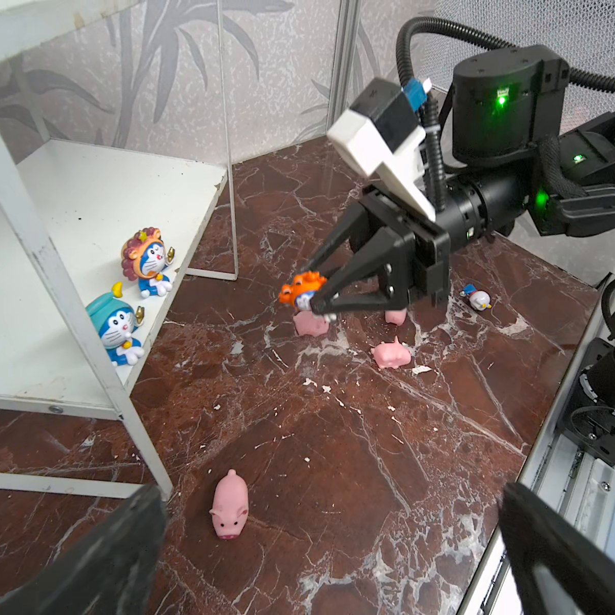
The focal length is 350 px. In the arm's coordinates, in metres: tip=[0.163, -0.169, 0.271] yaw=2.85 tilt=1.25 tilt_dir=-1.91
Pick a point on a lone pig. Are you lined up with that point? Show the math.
Lone pig: at (230, 506)
Going straight down, the gripper lands: below the picture
Error right in the picture ≈ -0.055 m
Error up in the picture ≈ 0.068 m
Picture right, in the arm's axes = (cos(yaw), sin(yaw)) = (cos(2.85), sin(2.85)) = (-0.958, 0.287)
Picture up, in the arm's axes = (-sin(yaw), cos(yaw)) = (-0.287, -0.958)
Move = error right × picture right + error up × picture up = -0.055 × (-0.958, 0.287) + 0.068 × (-0.287, -0.958) = (0.033, -0.081) m
New position = tip + move = (0.163, -0.169) + (0.033, -0.081) = (0.196, -0.250) m
Length of the move = √(0.033² + (-0.081)²) = 0.087 m
Lined up (within 0.02 m)? 0.087 ≥ 0.02, so no
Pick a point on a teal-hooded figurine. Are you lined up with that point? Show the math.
Teal-hooded figurine: at (117, 324)
Going straight down, the gripper lands: below the picture
Error right in the picture ≈ -0.117 m
Error up in the picture ≈ 0.107 m
Picture right, in the arm's axes = (cos(yaw), sin(yaw)) = (cos(2.85), sin(2.85)) = (-0.958, 0.287)
Picture up, in the arm's axes = (-sin(yaw), cos(yaw)) = (-0.287, -0.958)
Move = error right × picture right + error up × picture up = -0.117 × (-0.958, 0.287) + 0.107 × (-0.287, -0.958) = (0.081, -0.136) m
New position = tip + move = (0.163, -0.169) + (0.081, -0.136) = (0.244, -0.305) m
Length of the move = √(0.081² + (-0.136)²) = 0.158 m
Lined up (within 0.02 m)? 0.158 ≥ 0.02, so no
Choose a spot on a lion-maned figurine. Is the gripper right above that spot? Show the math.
Lion-maned figurine: at (149, 260)
Going straight down, the gripper lands: below the picture
Error right in the picture ≈ -0.119 m
Error up in the picture ≈ 0.164 m
Picture right, in the arm's axes = (cos(yaw), sin(yaw)) = (cos(2.85), sin(2.85)) = (-0.958, 0.287)
Picture up, in the arm's axes = (-sin(yaw), cos(yaw)) = (-0.287, -0.958)
Move = error right × picture right + error up × picture up = -0.119 × (-0.958, 0.287) + 0.164 × (-0.287, -0.958) = (0.067, -0.191) m
New position = tip + move = (0.163, -0.169) + (0.067, -0.191) = (0.230, -0.360) m
Length of the move = √(0.067² + (-0.191)²) = 0.202 m
Lined up (within 0.02 m)? 0.202 ≥ 0.02, so no
